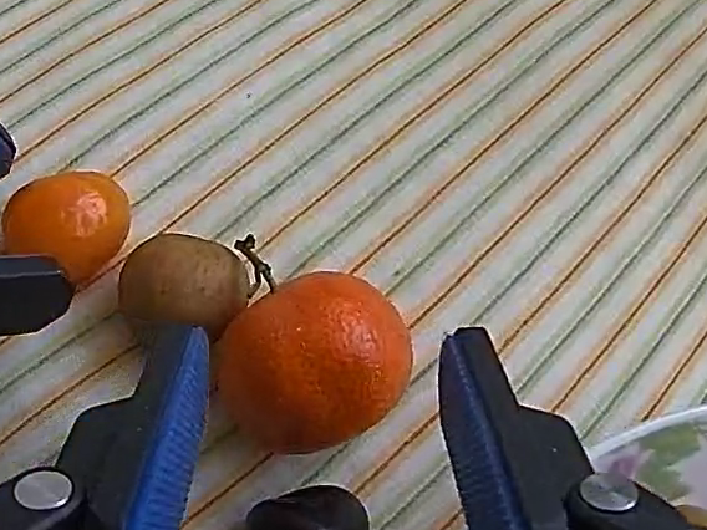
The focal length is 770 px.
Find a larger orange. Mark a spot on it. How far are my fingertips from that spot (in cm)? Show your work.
Where the fingertips would meet: pixel (320, 364), depth ≈ 12.9 cm
Larger orange: pixel (311, 363), depth ≈ 13.2 cm
Ahead = object depth - fingertip depth = 13.2 - 12.9 = 0.3 cm
Right of the fingertips ≈ -0.2 cm
Down from the fingertips ≈ 0.1 cm
Total distance = sqrt(ahead^2 + right^2 + down^2) = sqrt(0.3^2 + (-0.2)^2 + 0.1^2) = 0.4 cm
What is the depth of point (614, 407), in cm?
16.1
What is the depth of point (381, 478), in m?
0.150
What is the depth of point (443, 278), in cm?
17.5
